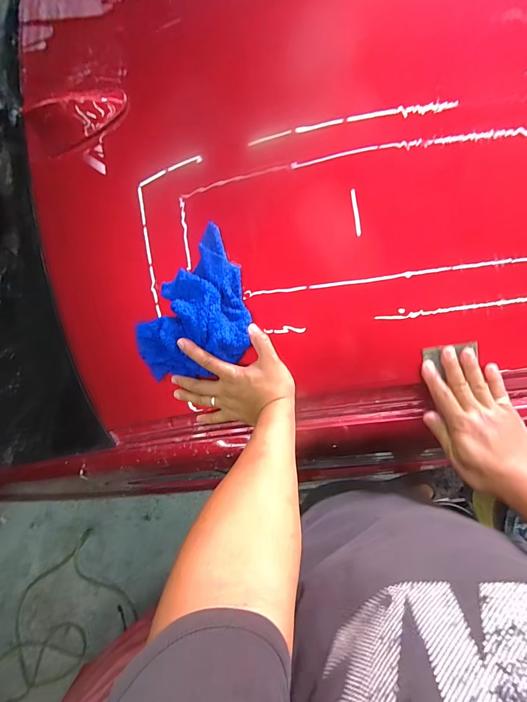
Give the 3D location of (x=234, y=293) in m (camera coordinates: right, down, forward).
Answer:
(-0.042, -0.082, 0.462)

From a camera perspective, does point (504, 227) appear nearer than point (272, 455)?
No

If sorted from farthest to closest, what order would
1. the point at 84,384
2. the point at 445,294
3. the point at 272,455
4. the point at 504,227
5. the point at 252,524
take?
the point at 445,294 → the point at 504,227 → the point at 84,384 → the point at 272,455 → the point at 252,524

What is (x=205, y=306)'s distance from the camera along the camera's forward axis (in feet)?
1.43

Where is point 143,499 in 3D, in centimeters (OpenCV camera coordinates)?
(-75.9, 93.3, 205.4)

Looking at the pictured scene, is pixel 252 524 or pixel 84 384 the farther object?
pixel 84 384

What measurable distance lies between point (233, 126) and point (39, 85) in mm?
381

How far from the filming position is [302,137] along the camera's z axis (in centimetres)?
94.9

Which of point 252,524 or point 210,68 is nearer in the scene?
point 252,524

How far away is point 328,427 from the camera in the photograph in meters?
0.48

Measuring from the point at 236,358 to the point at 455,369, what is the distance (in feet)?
0.98

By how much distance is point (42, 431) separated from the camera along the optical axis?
0.69 meters

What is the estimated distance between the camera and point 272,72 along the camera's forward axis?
0.69 metres

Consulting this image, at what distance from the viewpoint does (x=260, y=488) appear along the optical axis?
0.999 ft

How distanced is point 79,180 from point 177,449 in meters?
0.51

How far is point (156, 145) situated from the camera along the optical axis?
2.236ft

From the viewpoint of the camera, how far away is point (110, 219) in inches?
25.09

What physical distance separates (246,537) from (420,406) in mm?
332

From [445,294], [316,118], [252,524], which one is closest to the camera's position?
[252,524]

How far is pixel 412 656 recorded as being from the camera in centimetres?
18.1

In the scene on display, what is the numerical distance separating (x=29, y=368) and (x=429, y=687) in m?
0.75

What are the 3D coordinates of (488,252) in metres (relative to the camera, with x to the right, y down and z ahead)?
(1.020, -0.448, 1.477)

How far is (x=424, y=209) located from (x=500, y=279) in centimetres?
48.3
